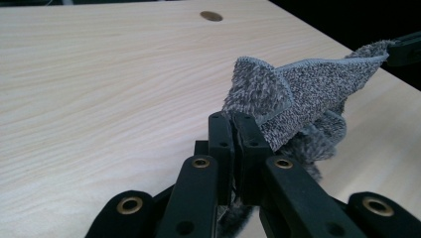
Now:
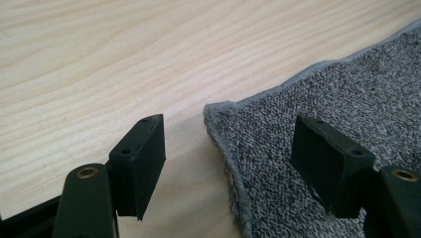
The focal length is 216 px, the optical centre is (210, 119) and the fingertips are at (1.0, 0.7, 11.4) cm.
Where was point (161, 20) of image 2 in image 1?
[115, 86]
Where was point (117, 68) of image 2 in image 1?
[83, 114]
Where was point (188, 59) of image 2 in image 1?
[130, 109]
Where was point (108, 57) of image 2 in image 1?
[77, 107]
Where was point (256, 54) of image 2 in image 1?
[174, 106]
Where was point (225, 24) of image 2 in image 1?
[156, 89]
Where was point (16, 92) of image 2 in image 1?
[10, 128]
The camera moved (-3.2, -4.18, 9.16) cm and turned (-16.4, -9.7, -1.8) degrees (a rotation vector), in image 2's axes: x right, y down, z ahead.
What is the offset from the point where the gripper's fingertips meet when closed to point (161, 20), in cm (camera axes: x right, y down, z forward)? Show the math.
Match in image 1: (115, 86)
Lens distortion: small
With the camera's turn undone = (115, 86) rotated by (16.4, 9.7, 1.8) degrees = (152, 19)
Disparity in x = 152 - 161 = -9 px, too small to triangulate
Depth by eye: about 16.4 cm
Right of the camera = (x - centre x) * depth / focal length = (161 - 210) * 16.4 / 216 = -3.7 cm
Down from the camera = (y - centre y) * depth / focal length = (20 - 119) * 16.4 / 216 = -7.5 cm
Offset = (right, down, depth) - fingertips = (-3.7, -7.5, 16.4) - (1.0, 0.7, 11.4) = (-4.7, -8.2, 5.0) cm
Between the fingers? no
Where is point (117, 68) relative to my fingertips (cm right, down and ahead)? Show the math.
Match in image 1: (83, 114)
Lens distortion: small
With the camera's turn undone = (83, 114) rotated by (16.4, 9.7, 1.8) degrees = (125, 49)
Disparity in y = 49 - 68 = -19 px
Pixels from centre = 49 - 119 = -70 px
Depth = (focal length * move down - pixels from centre * move ahead) / disparity = (216 * (-4.18) - (-70) * 9.16) / (-19) = (-902.88 - (-641.2)) / (-19) = -261.68 / (-19) = 13.8 cm
Right of the camera = (x - centre x) * depth / focal length = (117 - 210) * 13.8 / 216 = -5.9 cm
Down from the camera = (y - centre y) * depth / focal length = (68 - 119) * 13.8 / 216 = -3.3 cm
Offset = (right, down, depth) - fingertips = (-5.9, -3.3, 13.8) - (1.0, 0.7, 11.4) = (-6.9, -4.0, 2.4) cm
Between the fingers? no
